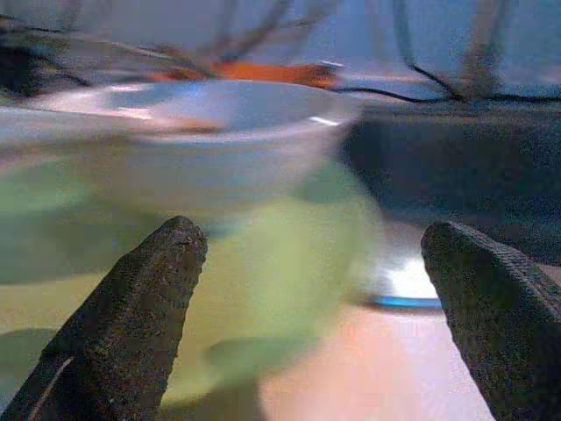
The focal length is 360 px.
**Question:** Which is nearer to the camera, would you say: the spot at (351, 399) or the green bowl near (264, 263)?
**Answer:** spot at (351, 399)

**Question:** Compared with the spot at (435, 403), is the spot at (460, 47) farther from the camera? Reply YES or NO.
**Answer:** YES.

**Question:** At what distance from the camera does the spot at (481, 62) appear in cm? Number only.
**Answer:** 51.0

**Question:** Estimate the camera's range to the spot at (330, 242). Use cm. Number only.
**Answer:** 18.2

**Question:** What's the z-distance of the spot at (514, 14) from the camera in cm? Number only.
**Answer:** 49.1

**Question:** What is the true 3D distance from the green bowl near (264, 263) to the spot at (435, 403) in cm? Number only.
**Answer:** 8.6

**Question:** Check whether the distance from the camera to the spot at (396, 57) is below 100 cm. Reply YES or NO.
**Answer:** YES.

